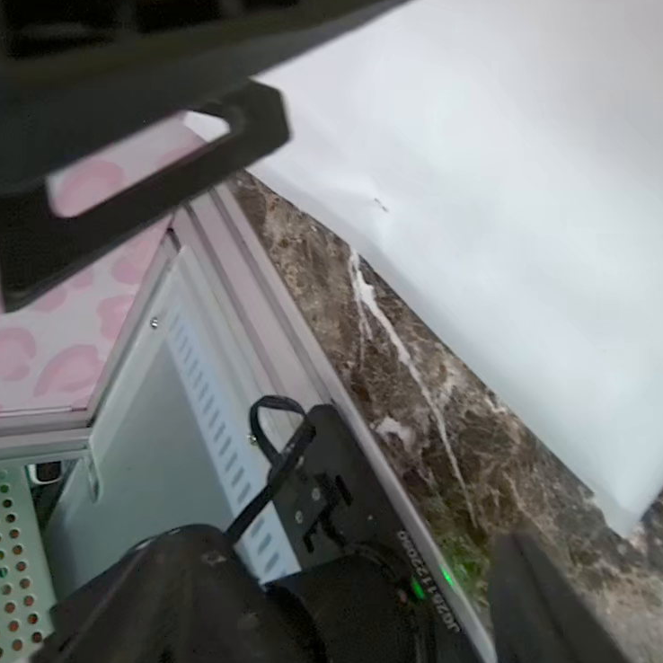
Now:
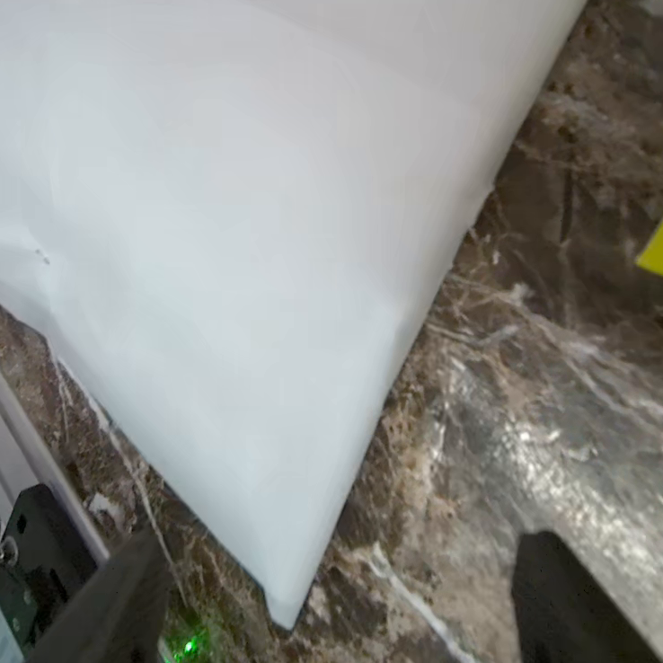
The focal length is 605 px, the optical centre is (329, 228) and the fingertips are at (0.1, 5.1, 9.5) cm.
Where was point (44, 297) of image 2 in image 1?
[379, 239]
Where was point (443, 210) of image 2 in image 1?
out of view
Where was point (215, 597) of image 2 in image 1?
[510, 520]
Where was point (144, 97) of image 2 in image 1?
[542, 69]
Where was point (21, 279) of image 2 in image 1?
[360, 222]
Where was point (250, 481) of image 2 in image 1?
[605, 409]
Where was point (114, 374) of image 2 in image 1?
[457, 306]
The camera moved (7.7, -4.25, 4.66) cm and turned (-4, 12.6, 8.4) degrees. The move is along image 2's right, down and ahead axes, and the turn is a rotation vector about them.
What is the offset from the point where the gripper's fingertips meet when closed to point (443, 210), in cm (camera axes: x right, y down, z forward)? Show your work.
Same point in image 1: out of view, so can't triangulate
Depth: about 15.4 cm
Right of the camera = (x - centre x) * depth / focal length = (443 - 329) * 15.4 / 605 = 2.9 cm
Down from the camera = (y - centre y) * depth / focal length = (210 - 228) * 15.4 / 605 = -0.5 cm
From the fingertips = (right, down, depth) - fingertips = (2.9, -0.5, 15.4) - (0.1, 5.1, 9.5) = (2.8, -5.6, 5.9) cm
Between the fingers? no
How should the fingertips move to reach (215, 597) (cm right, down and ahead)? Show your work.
Same point in image 1: (510, 520)
Lens distortion: small
Corrected for the turn = (510, 520) rotated by (4, -12.6, -8.4) degrees = (403, 440)
Shift in x = 403 - 215 = 188 px
Pixels from centre = 403 - 329 = 74 px
Depth = (focal length * move right - pixels from centre * move ahead) / shift = (605 * 7.7 - 74 * 4.66) / 188 = (4658.5 - 344.84) / 188 = 4313.66 / 188 = 22.9 cm
Right of the camera: about -4.4 cm
Down from the camera: about 13.0 cm
From the fingertips = (right, down, depth) - fingertips = (-4.4, 13.0, 22.9) - (0.1, 5.1, 9.5) = (-4.5, 7.9, 13.4) cm
Between the fingers? no
